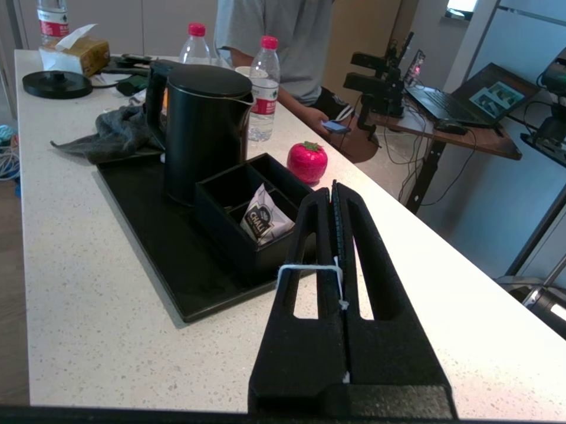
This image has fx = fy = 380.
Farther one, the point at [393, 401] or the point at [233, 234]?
The point at [233, 234]
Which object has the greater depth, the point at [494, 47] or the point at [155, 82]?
The point at [494, 47]
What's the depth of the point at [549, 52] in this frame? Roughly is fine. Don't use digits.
One hundred forty centimetres
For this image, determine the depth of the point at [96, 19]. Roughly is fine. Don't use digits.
One hundred ninety-one centimetres
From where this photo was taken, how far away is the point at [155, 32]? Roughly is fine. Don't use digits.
Two hundred ten centimetres
